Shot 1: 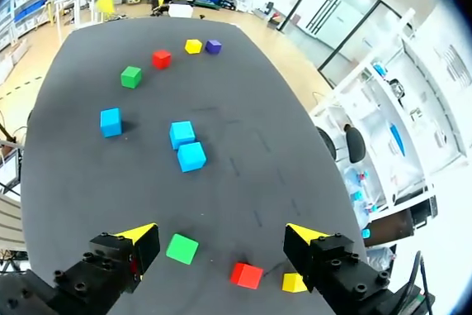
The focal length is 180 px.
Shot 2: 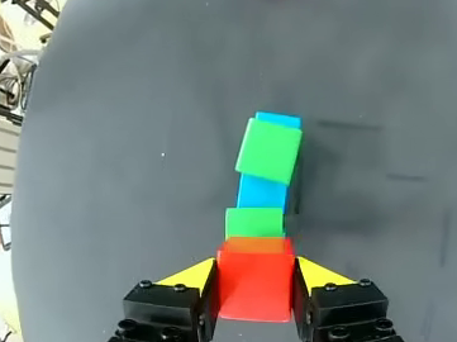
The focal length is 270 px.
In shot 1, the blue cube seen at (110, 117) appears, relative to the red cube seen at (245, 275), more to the left.
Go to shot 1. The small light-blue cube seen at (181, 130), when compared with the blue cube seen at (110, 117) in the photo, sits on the right.
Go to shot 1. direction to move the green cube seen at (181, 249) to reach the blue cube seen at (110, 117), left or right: left
